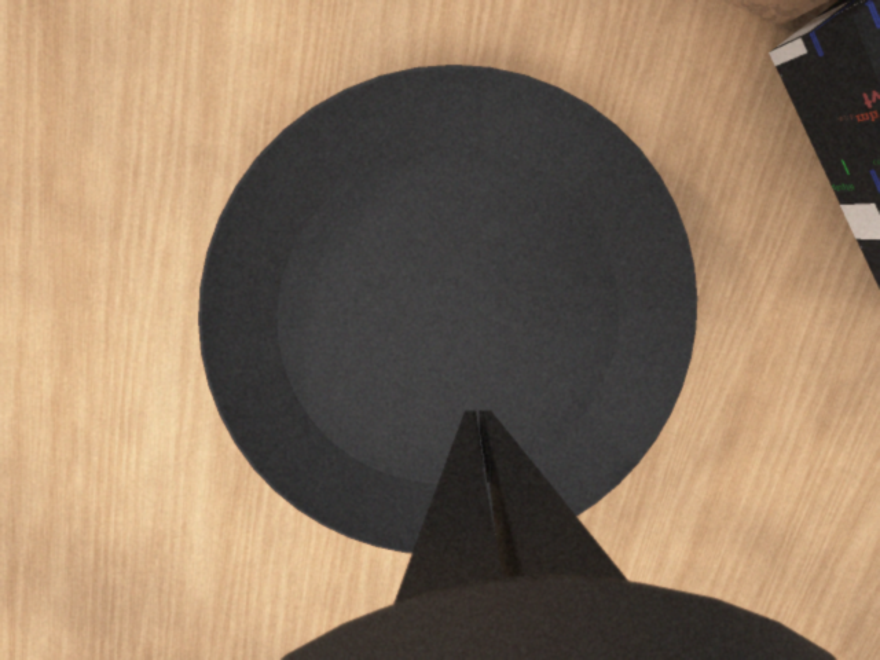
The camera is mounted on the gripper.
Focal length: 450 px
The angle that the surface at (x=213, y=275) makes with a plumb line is 44 deg.
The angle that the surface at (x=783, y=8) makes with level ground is 90 deg.
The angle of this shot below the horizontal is 76 deg.
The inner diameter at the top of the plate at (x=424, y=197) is 0.17 metres.
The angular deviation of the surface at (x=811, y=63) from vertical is 0 deg.
